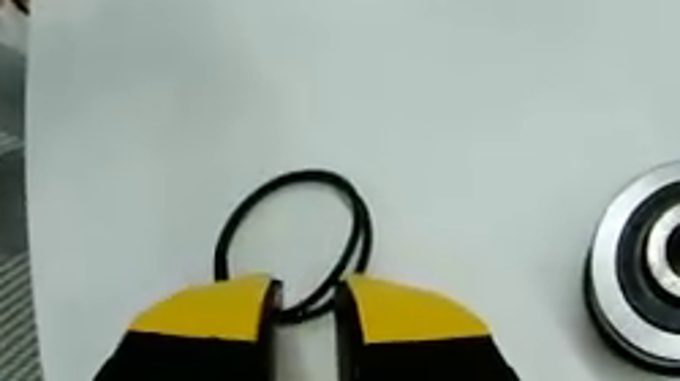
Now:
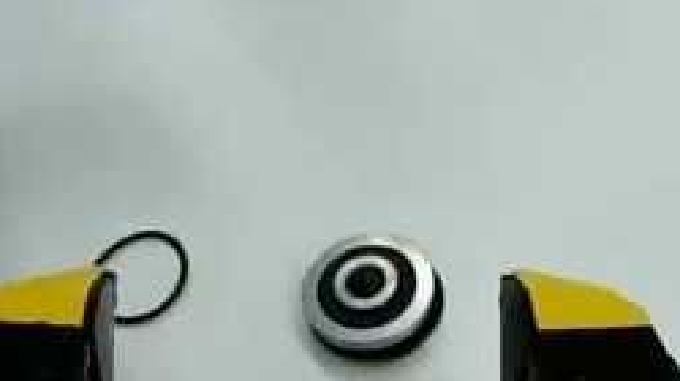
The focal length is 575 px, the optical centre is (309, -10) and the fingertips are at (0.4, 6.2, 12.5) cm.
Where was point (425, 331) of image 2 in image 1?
out of view
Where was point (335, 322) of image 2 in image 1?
[641, 316]
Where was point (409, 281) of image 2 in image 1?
out of view
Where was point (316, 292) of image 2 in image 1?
[615, 264]
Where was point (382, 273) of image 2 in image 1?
out of view
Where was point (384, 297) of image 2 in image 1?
out of view
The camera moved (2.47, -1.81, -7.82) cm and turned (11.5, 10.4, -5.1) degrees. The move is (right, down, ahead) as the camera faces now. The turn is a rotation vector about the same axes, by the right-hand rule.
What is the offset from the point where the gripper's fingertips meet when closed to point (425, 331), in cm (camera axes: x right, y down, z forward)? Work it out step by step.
Same point in image 1: out of view, so can't triangulate
Depth by eye ≈ 14.9 cm
Right of the camera ≈ 3.5 cm
Down from the camera ≈ 10.3 cm
Offset = (right, down, depth) − fingertips = (3.5, 10.3, 14.9) − (0.4, 6.2, 12.5) = (3.1, 4.1, 2.4) cm
Would the fingertips close on that exact spot? no
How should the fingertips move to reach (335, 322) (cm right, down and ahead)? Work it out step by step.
Same point in image 1: (641, 316)
Lens distortion: too large to triangulate
Depth by eye ≈ 15.1 cm
Right of the camera ≈ 0.8 cm
Down from the camera ≈ 9.9 cm
Offset = (right, down, depth) − fingertips = (0.8, 9.9, 15.1) − (0.4, 6.2, 12.5) = (0.4, 3.7, 2.6) cm
Would the fingertips close on that exact spot? no
